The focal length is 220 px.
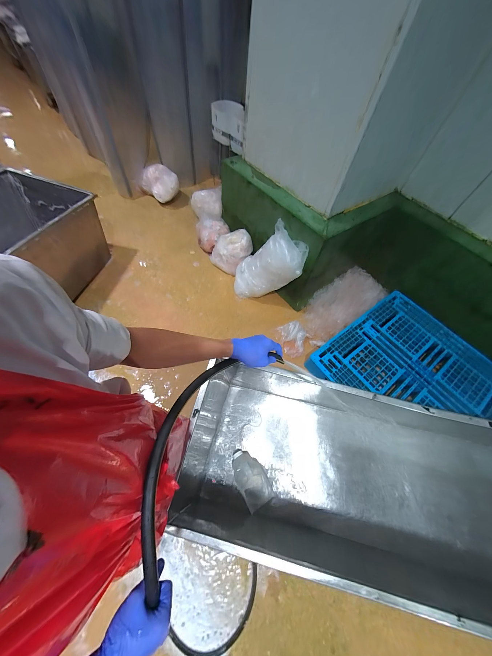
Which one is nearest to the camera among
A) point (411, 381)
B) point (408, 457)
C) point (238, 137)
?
point (408, 457)

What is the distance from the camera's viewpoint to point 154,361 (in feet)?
1.532

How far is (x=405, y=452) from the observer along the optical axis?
1.225 metres

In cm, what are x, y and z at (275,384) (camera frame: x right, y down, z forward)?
(18.1, 33.9, 135.5)

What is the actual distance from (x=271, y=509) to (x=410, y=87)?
2026mm

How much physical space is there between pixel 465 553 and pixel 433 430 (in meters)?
0.515

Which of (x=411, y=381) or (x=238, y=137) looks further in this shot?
(x=238, y=137)

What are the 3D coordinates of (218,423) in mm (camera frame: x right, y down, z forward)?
(-163, 559, 1315)

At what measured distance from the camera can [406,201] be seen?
5.082 ft

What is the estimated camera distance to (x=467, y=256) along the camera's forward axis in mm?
1429

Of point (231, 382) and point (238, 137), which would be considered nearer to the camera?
point (231, 382)

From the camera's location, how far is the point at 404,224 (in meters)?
1.543

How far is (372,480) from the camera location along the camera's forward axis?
3.903ft

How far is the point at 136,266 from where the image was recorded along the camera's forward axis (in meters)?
2.007

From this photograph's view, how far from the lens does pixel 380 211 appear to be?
1511 mm

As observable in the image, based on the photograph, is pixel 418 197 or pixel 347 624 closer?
pixel 347 624

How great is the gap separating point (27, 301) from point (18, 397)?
8.3cm

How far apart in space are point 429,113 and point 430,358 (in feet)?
4.594

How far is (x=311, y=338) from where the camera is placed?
1.716m

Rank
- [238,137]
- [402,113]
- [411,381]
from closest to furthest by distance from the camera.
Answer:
1. [402,113]
2. [411,381]
3. [238,137]

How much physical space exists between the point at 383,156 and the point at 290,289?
3.190ft

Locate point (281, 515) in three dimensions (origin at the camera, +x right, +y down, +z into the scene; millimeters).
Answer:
(177, 938, 1120)

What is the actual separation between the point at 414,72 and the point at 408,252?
1.032m
